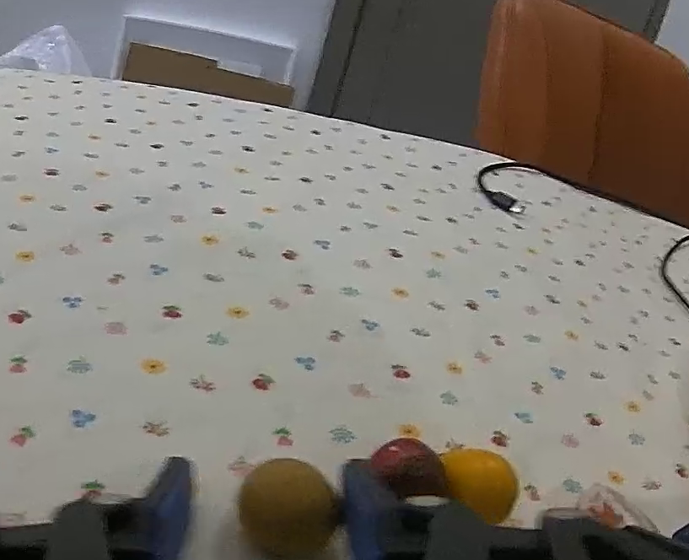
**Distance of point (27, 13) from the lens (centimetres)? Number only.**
145.4

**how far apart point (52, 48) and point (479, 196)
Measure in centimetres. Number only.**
132.4

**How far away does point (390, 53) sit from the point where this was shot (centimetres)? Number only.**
160.5

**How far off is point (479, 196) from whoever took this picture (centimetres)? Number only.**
43.3

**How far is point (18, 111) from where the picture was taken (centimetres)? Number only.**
34.9

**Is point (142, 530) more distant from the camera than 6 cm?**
Yes.

